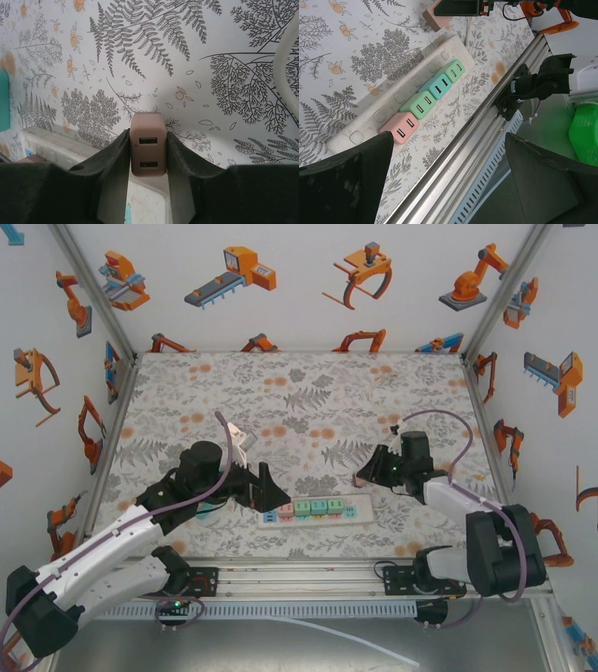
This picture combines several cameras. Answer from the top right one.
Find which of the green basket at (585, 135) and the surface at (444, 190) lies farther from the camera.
green basket at (585, 135)
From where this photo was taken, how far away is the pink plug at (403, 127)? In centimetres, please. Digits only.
23.0
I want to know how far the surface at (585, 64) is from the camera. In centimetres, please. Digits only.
35.5
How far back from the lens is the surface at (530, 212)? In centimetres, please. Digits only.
10.1
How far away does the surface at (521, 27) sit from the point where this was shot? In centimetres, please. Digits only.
58.5
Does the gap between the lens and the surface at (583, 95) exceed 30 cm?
yes
